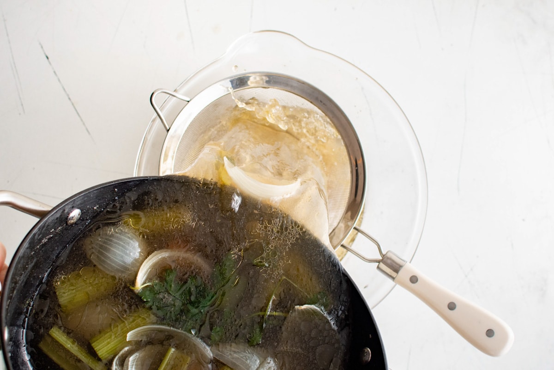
the sieve metal rim distance to camera - 48.1 cm.
the fine mesh screen camera range - 49.6 cm.
the surface at x=396, y=163 depth (from camera) - 49.7 cm.
